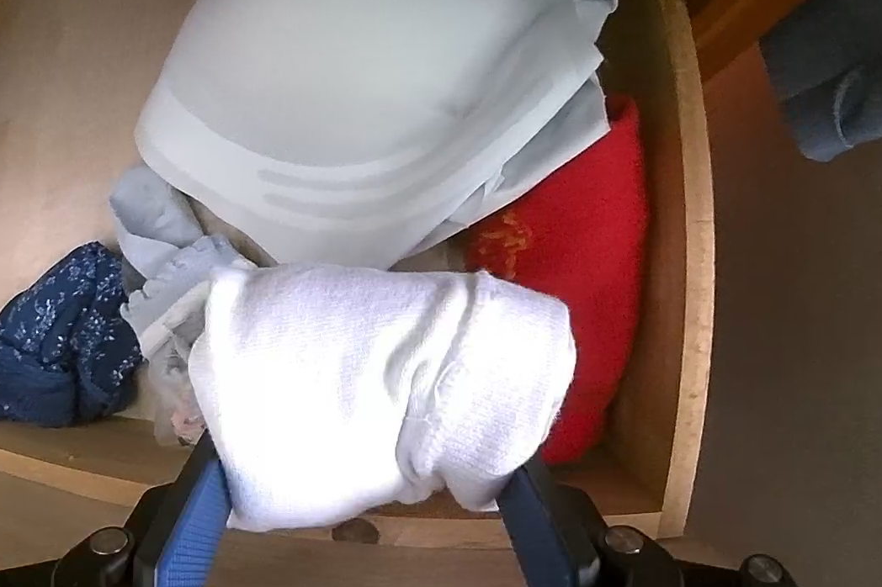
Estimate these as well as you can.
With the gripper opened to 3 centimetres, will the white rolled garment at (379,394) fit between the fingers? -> No
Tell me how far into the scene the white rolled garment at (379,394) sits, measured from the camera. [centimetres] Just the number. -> 8.9
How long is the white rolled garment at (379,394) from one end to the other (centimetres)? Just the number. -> 6.7
